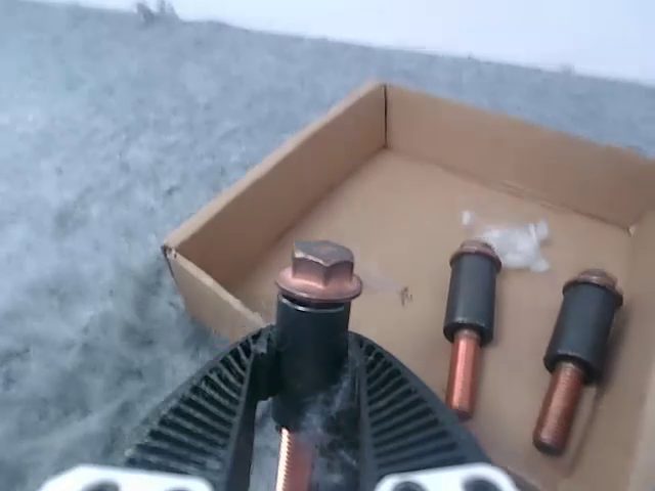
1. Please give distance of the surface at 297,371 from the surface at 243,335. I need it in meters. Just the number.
0.058
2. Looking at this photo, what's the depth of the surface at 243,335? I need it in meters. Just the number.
0.165
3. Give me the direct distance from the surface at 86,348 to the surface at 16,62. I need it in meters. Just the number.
0.300
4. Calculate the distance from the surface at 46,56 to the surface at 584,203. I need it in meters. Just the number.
0.406
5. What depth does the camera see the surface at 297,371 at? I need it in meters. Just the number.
0.112
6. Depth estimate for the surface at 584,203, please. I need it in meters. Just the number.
0.229
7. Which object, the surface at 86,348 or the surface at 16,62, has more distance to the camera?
surface at 16,62
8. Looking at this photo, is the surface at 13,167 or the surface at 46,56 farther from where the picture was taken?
surface at 46,56
